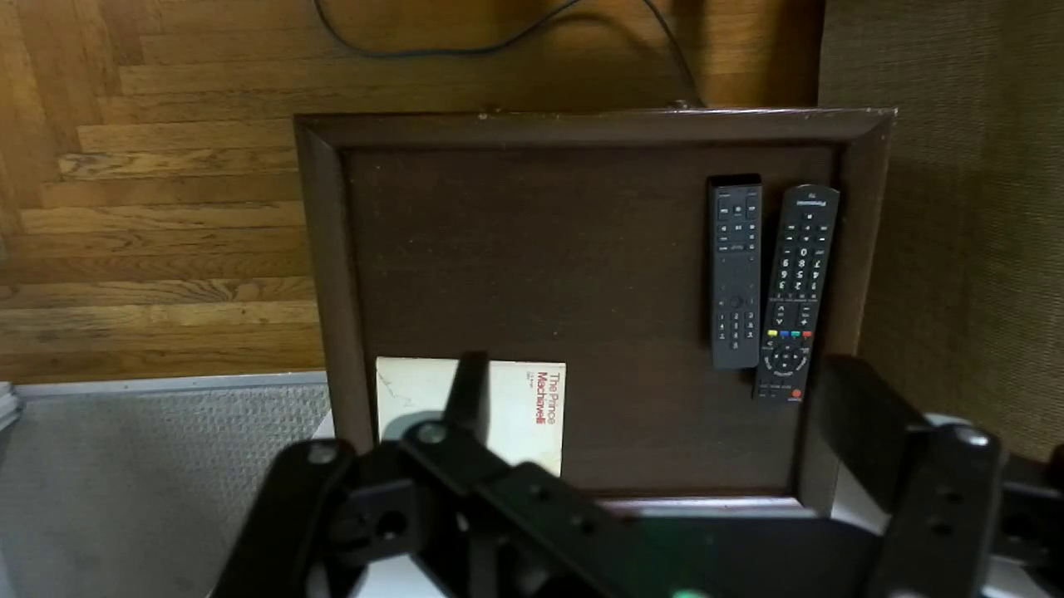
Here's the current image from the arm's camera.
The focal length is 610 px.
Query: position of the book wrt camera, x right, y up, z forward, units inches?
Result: (-0.6, -4.2, 24.5)
